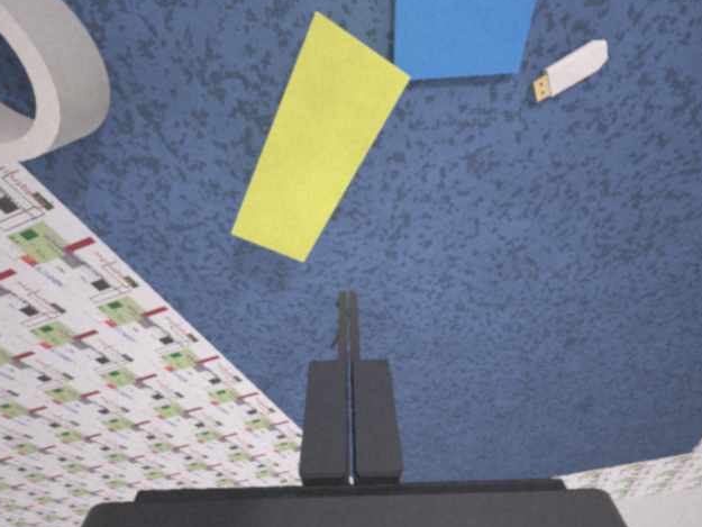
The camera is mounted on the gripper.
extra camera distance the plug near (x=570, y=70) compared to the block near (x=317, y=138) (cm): 3.4
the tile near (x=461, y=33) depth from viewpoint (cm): 18.9
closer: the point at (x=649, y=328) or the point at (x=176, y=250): point at (x=176, y=250)
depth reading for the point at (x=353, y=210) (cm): 26.7
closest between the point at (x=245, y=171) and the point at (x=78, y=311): point at (x=245, y=171)
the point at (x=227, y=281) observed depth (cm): 30.9
